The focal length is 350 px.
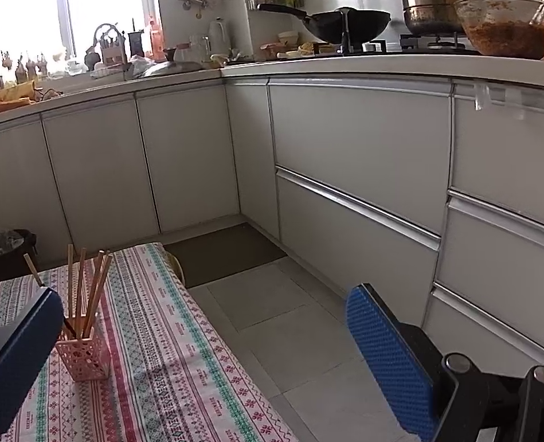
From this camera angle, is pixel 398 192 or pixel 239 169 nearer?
pixel 398 192

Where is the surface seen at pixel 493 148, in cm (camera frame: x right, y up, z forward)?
(40.6, 11.6, 53.8)

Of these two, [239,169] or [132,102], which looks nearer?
[132,102]

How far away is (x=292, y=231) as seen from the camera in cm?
131.6

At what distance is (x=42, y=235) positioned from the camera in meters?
1.28

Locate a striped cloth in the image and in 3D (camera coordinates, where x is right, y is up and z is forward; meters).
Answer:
(167, 419), at (-0.145, -0.308, 0.462)

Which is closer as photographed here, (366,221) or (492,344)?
(492,344)

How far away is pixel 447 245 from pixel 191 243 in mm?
1198

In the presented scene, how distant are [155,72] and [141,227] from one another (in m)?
0.72

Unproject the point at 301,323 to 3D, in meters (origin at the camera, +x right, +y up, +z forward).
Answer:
(0.103, -0.329, 1.109)

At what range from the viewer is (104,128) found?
1.28 meters

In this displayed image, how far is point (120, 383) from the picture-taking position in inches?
20.55

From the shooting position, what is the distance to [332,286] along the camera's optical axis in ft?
3.98

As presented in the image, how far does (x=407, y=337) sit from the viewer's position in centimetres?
9.2

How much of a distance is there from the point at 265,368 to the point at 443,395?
95.2 centimetres

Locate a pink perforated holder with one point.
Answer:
(83, 356)

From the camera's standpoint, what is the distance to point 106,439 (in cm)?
41.3

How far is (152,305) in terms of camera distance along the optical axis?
72.8cm

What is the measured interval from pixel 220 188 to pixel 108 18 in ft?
4.00
